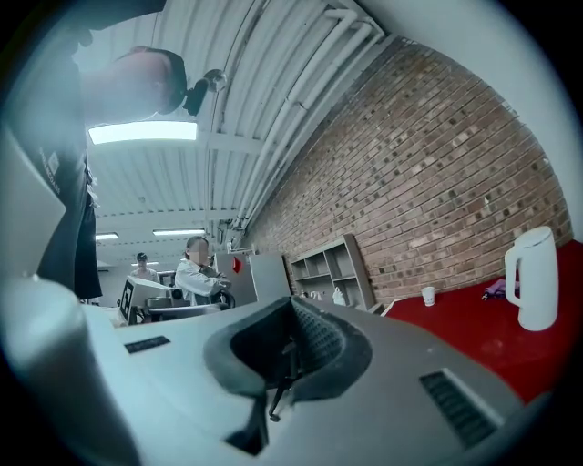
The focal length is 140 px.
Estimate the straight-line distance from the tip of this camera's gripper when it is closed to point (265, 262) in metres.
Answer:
1.832

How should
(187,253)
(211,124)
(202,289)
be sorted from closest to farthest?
(202,289), (187,253), (211,124)

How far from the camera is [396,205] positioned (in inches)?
30.50

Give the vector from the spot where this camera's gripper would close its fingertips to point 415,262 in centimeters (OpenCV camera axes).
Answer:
(79.9, 14.5, 57.6)

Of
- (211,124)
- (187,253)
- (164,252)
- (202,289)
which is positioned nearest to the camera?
(202,289)

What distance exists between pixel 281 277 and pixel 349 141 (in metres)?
1.802

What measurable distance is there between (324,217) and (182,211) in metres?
2.974

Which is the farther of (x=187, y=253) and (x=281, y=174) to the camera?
(x=281, y=174)

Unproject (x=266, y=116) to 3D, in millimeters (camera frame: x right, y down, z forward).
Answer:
(-292, -1376, 1357)

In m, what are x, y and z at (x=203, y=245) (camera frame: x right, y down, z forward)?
(-0.674, 0.108, 0.958)

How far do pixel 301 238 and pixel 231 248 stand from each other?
8.588 ft

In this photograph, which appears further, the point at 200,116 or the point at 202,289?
the point at 200,116

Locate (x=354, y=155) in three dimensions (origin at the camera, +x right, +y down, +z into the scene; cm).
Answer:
(52.9, -63.1, 99.2)

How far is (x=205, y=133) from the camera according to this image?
4.169 feet

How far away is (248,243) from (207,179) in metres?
2.046

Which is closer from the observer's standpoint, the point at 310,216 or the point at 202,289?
the point at 202,289

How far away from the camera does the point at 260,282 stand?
1.713m

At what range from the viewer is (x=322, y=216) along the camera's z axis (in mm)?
1372

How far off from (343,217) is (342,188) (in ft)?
0.819

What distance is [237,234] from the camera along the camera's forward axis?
3568 millimetres

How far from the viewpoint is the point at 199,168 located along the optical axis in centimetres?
176.5

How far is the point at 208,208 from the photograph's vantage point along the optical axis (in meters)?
2.698

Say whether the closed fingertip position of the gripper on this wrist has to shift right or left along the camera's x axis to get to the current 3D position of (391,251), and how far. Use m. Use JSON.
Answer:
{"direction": "right", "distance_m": 0.703}

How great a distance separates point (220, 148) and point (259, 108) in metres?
0.645

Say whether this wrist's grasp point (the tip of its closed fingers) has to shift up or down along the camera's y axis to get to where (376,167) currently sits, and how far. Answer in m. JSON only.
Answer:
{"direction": "up", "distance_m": 0.519}

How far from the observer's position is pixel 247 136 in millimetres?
1533

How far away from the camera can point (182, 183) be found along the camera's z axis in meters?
1.893
